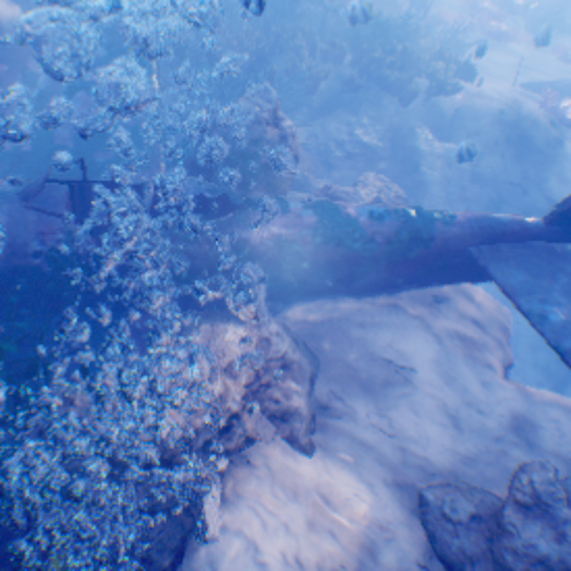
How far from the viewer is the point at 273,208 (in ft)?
24.2

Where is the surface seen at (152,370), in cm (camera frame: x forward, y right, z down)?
(579, -117, 69)

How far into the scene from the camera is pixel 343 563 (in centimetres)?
581

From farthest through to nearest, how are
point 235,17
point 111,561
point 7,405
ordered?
point 235,17
point 7,405
point 111,561

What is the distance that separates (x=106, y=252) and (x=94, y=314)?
40.7 inches

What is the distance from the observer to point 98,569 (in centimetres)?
575

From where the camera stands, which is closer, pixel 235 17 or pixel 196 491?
pixel 196 491

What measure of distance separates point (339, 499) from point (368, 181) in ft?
17.3

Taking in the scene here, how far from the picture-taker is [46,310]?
784cm

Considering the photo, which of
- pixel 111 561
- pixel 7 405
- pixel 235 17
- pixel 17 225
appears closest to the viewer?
pixel 111 561

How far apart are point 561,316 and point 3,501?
215 inches

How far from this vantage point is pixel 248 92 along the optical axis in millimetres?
8970

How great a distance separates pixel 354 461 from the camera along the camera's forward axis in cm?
675

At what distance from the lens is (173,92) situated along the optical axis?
500 inches

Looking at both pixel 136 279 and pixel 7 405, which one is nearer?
pixel 7 405

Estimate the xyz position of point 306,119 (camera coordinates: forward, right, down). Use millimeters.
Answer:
(14252, 397, -3702)

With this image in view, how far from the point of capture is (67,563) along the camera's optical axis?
5.82 meters

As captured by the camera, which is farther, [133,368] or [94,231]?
[94,231]

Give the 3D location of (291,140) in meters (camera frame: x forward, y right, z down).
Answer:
(9.16, 0.05, -2.08)

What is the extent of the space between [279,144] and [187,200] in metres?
1.92

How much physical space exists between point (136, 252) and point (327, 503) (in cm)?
316

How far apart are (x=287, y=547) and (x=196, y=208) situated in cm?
381

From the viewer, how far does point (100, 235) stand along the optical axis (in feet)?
23.5
